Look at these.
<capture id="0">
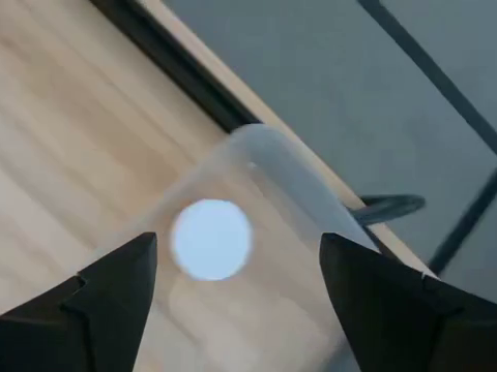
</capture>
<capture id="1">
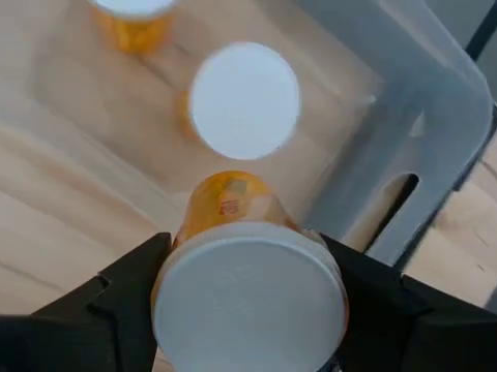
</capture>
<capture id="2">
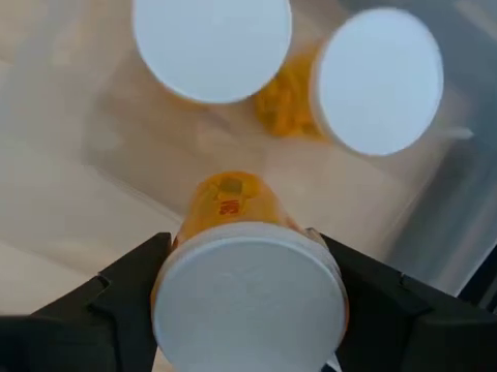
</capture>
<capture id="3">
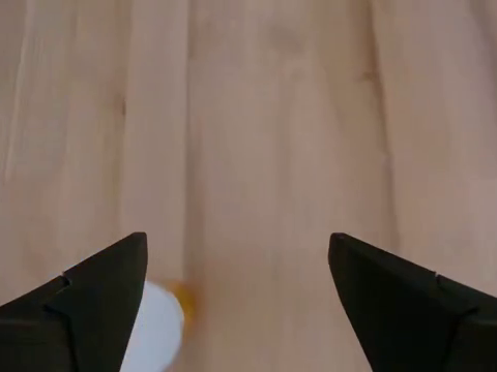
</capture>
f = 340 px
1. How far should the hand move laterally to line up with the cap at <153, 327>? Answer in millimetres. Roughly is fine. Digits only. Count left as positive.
37
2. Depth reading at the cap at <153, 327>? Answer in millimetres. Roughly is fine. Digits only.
154
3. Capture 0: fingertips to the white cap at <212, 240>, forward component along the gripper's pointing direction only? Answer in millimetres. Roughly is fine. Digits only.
68
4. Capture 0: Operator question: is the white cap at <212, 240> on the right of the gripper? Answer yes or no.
no
